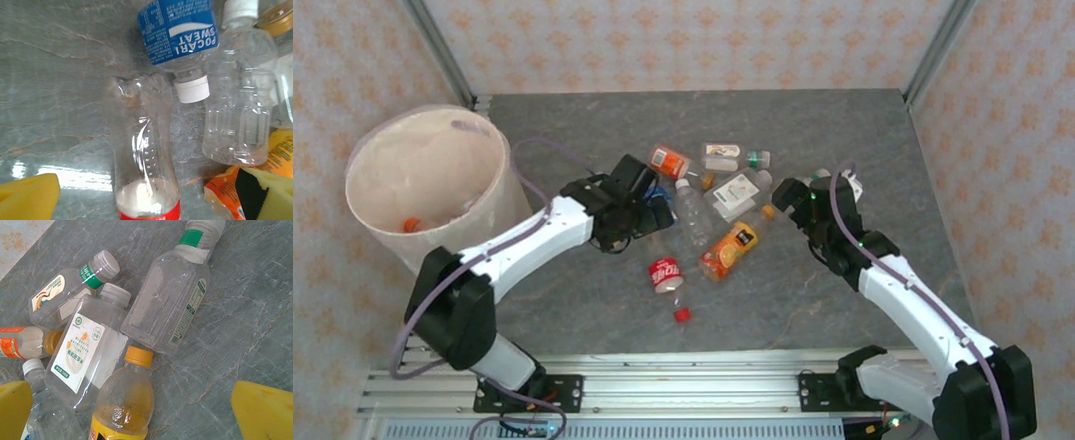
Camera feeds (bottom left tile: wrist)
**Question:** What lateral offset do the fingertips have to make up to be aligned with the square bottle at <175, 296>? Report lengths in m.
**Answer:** right by 0.044 m

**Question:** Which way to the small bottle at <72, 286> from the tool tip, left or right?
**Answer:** left

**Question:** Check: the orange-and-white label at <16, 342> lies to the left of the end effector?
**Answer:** yes

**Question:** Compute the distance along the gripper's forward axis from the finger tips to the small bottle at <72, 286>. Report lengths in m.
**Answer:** 0.213 m

